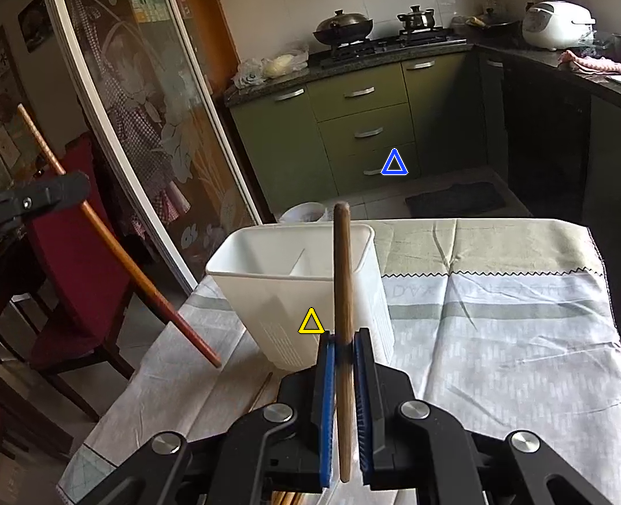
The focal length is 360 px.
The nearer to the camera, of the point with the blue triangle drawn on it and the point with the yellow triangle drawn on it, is the point with the yellow triangle drawn on it.
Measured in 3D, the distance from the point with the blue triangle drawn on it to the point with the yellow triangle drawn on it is 66 inches.
